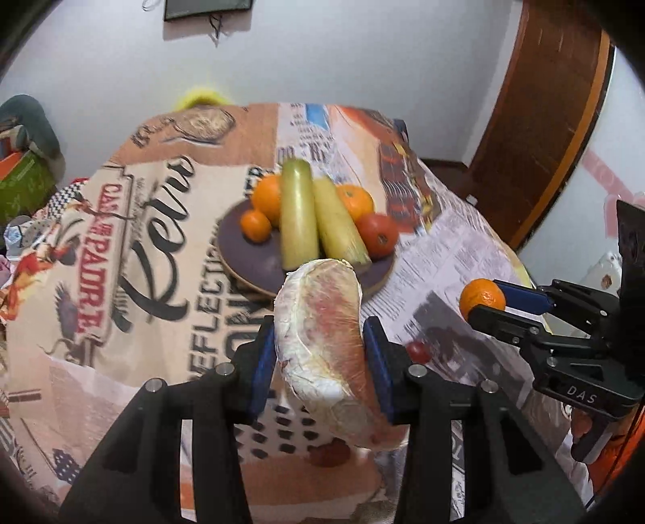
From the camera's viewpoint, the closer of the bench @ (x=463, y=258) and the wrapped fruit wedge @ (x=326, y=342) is the wrapped fruit wedge.
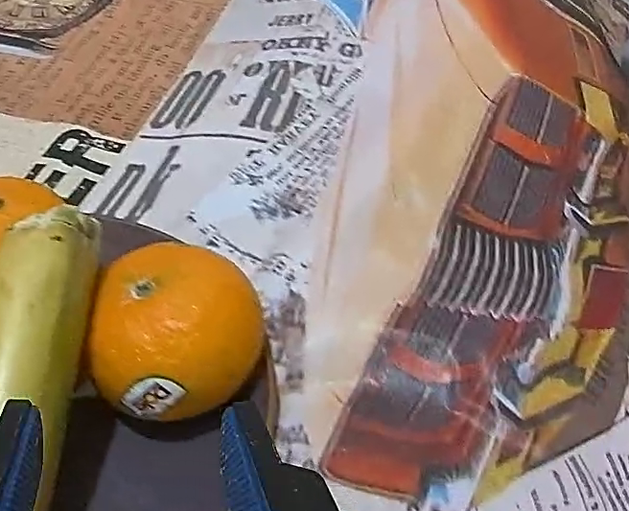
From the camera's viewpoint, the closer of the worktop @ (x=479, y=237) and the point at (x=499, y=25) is the worktop @ (x=479, y=237).
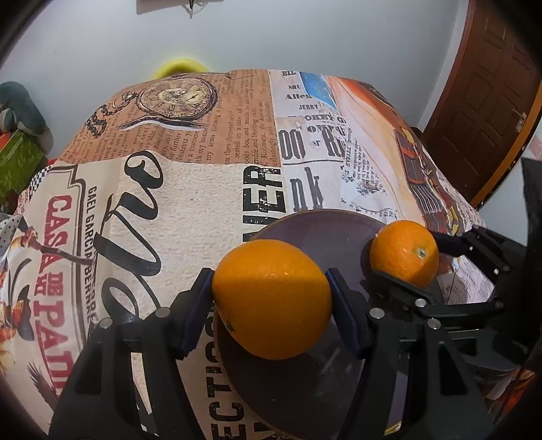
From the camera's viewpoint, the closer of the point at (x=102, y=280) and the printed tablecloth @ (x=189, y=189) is the point at (x=102, y=280).
